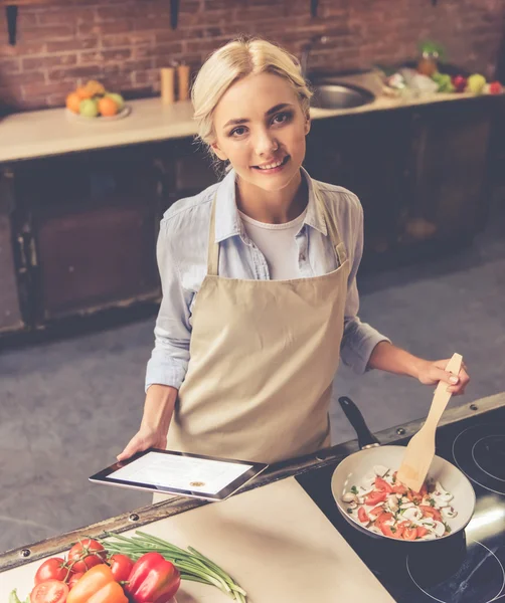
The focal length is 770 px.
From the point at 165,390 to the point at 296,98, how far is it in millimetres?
705

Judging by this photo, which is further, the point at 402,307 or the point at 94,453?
the point at 402,307

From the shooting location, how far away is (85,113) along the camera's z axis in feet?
12.9

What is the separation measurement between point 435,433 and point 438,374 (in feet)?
0.43

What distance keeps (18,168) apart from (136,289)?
0.93m

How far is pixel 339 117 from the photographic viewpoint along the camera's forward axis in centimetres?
419

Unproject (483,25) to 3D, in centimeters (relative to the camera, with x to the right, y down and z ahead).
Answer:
(160, -192, 534)

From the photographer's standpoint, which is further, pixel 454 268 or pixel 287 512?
pixel 454 268

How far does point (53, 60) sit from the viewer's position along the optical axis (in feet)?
13.4

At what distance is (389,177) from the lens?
4570 mm

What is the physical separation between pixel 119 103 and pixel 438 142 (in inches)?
74.2

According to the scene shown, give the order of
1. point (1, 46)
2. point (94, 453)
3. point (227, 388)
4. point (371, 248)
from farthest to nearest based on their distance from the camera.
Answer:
point (371, 248) → point (1, 46) → point (94, 453) → point (227, 388)

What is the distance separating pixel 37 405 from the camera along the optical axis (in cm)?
357

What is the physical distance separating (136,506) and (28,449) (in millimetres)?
605

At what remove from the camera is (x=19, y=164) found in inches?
138

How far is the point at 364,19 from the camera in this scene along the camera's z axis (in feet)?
16.0

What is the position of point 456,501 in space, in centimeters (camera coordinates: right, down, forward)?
(43, 42, 161)

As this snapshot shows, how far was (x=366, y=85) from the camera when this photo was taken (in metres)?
4.77

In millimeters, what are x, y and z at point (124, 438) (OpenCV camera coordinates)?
(-564, 604, 3387)

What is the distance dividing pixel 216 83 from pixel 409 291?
3.24 m

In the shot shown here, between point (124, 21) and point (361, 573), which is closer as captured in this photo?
point (361, 573)

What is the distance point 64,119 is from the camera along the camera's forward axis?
13.2 ft

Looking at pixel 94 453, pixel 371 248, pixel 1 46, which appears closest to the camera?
pixel 94 453
